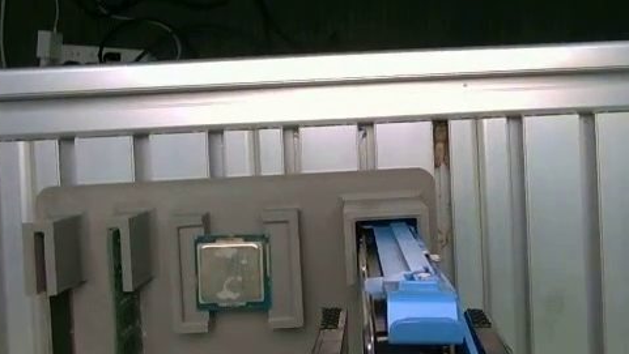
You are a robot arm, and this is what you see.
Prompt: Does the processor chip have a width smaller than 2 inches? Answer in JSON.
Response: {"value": true}

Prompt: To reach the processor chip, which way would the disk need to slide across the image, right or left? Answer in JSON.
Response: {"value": "left"}

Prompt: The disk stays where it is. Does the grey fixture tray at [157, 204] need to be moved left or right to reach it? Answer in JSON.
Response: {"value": "right"}

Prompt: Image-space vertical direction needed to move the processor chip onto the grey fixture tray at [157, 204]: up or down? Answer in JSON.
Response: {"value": "up"}

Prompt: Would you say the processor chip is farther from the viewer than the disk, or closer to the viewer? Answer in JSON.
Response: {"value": "farther"}

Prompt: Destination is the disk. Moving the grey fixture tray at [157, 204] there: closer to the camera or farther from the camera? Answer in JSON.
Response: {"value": "closer"}

